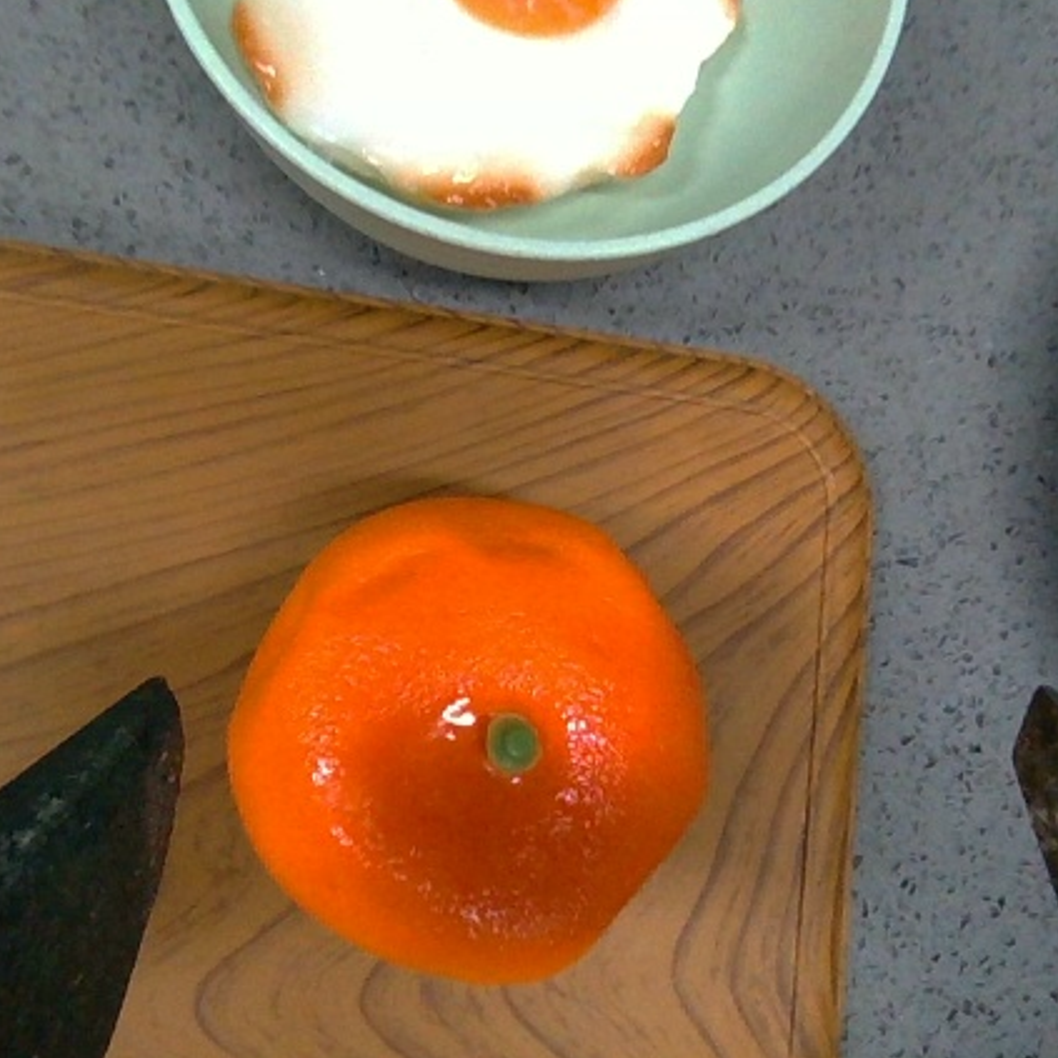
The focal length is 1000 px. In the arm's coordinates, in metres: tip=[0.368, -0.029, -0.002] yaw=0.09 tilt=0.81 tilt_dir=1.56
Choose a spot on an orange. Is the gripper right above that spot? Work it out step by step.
Orange: at (466, 736)
Going straight down, the gripper lands at: (539, 747)
Offset right in the picture: about -0.010 m
Offset up in the picture: about 0.002 m
Picture right, in the arm's axes = (cos(yaw), sin(yaw)) = (cos(0.09), sin(0.09)) = (0.996, 0.090)
Picture up, in the arm's axes = (-sin(yaw), cos(yaw)) = (-0.090, 0.996)
Move = offset right * picture right + offset up * picture up = -0.010 * (0.996, 0.090) + 0.002 * (-0.090, 0.996) = (-0.010, 0.001) m
Goal = tip + move = (0.368, -0.029) + (-0.010, 0.001) = (0.358, -0.028) m
Length of the move = sqrt((-0.010)^2 + 0.001^2) = 0.010 m
Lined up (within 0.02 m)? 0.010 < 0.02, so yes
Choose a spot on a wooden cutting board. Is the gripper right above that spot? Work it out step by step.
Wooden cutting board: at (11, 481)
Going straight down, the gripper lands at: (539, 747)
Offset right in the picture: about -0.092 m
Offset up in the picture: about 0.049 m
Picture right, in the arm's axes = (cos(yaw), sin(yaw)) = (cos(0.09), sin(0.09)) = (0.996, 0.090)
Picture up, in the arm's axes = (-sin(yaw), cos(yaw)) = (-0.090, 0.996)
Move = offset right * picture right + offset up * picture up = -0.092 * (0.996, 0.090) + 0.049 * (-0.090, 0.996) = (-0.096, 0.041) m
Goal = tip + move = (0.368, -0.029) + (-0.096, 0.041) = (0.272, 0.012) m
Length of the move = sqrt((-0.096)^2 + 0.041^2) = 0.104 m
Lined up (within 0.02 m)? 0.104 >= 0.02, so no
